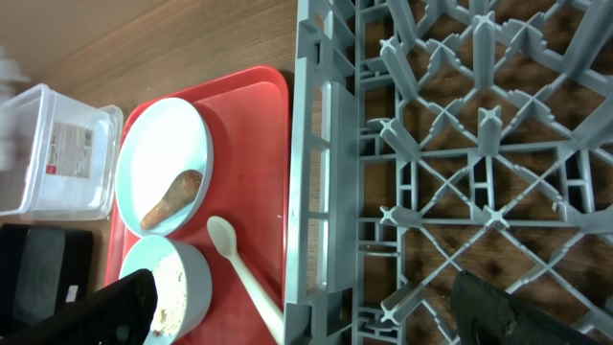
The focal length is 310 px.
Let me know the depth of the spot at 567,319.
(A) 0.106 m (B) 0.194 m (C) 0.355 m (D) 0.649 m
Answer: B
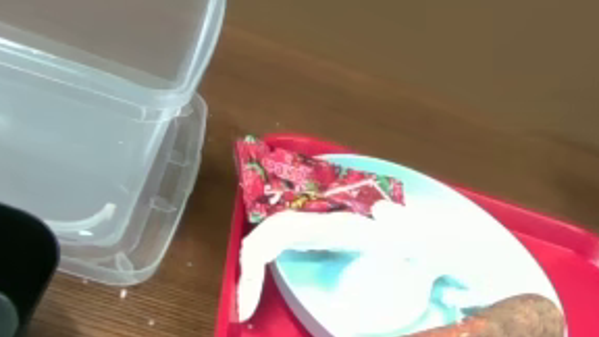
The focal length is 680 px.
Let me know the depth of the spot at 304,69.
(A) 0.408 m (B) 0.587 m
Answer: B
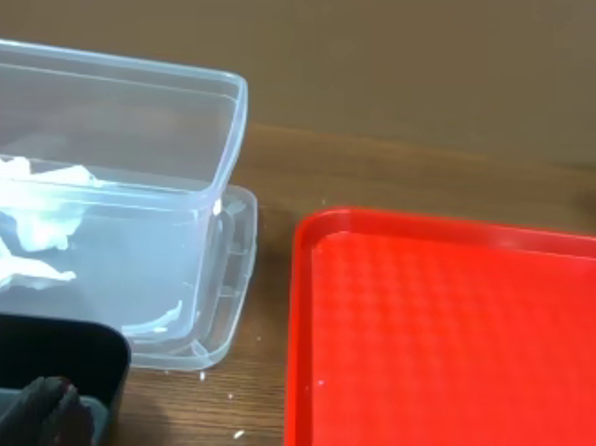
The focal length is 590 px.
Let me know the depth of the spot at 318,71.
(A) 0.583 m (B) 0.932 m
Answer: A
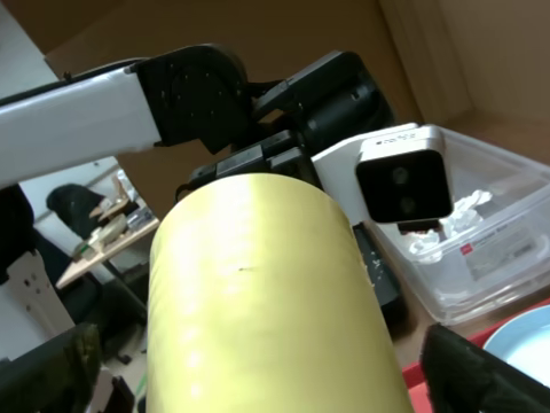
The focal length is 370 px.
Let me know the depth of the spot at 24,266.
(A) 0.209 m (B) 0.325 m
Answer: B
